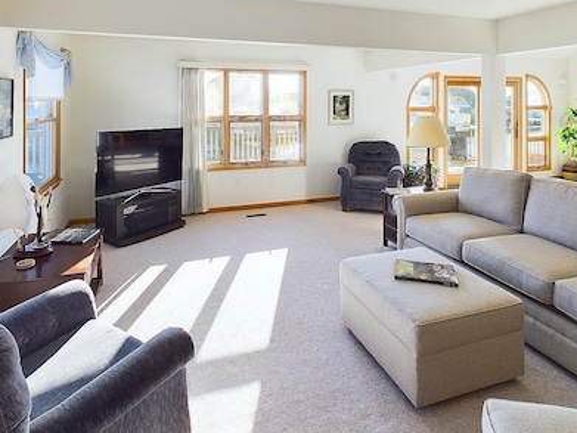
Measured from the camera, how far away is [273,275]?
4122mm

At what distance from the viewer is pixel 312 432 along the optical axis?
209 centimetres

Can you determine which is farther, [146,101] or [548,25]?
[146,101]

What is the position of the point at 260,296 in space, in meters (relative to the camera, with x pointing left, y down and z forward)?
(0.23, 0.64, 3.63)

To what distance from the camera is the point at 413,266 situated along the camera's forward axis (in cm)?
274

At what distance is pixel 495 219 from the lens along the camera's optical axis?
3.82 meters

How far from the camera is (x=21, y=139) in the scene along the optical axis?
3.77 metres

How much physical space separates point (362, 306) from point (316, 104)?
16.4 feet

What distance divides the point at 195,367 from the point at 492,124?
405 cm

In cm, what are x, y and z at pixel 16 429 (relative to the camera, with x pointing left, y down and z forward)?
(69, 54, 115)

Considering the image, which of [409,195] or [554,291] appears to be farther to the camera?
[409,195]

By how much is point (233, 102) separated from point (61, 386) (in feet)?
18.3

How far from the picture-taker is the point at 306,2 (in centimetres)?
383

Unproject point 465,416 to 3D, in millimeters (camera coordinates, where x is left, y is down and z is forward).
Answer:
(-851, 954, 2183)

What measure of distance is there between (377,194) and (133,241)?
349 cm

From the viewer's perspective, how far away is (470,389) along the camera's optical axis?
7.49 ft

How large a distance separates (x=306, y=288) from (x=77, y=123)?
4020mm

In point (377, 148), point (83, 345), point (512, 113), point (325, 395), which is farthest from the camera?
point (512, 113)

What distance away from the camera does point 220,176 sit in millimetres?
6767

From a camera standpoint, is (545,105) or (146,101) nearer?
(146,101)

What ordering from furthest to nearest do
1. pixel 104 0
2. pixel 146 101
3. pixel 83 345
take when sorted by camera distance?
1. pixel 146 101
2. pixel 104 0
3. pixel 83 345

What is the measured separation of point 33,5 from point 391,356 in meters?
3.36

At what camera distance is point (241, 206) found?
6943 millimetres
